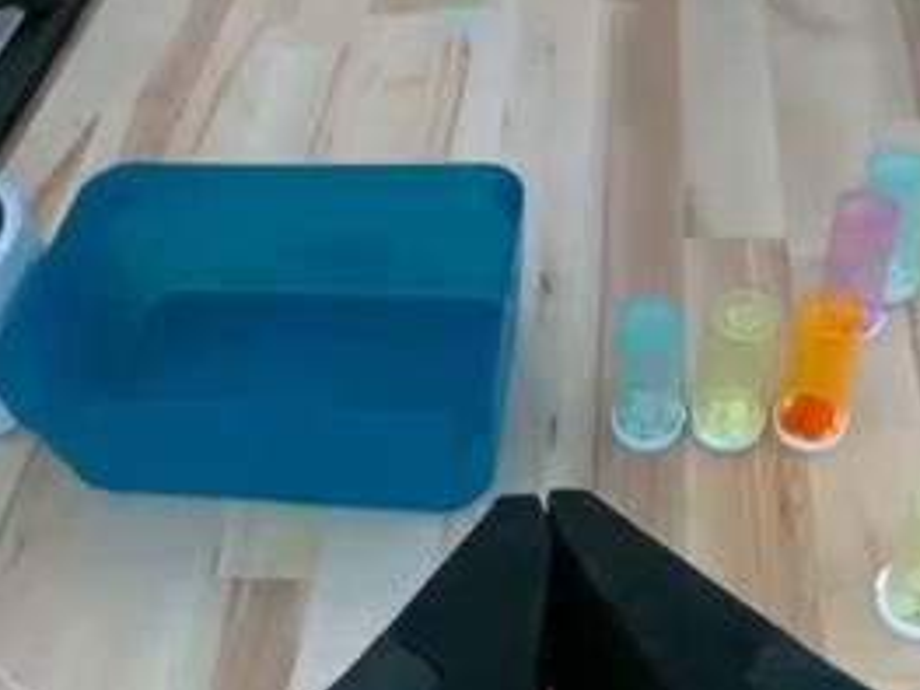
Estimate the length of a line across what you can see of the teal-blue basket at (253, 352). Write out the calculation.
Actual size ≈ 13.4 cm
Edges: (243, 495), (265, 166)
Apparent size = √((265 - 243)² + (495 - 166)²) = 330 px
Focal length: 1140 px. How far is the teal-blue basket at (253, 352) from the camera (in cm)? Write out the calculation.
Depth = focal length · actual size / apparent size = 1140 · 13.4 / 330 = 46.3 cm
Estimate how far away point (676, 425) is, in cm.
42.3
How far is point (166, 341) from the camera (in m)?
0.490
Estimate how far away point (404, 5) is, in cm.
64.7
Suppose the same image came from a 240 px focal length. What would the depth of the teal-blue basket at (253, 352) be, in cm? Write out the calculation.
Depth = focal length · actual size / apparent size = 240 · 13.4 / 330 = 9.7 cm
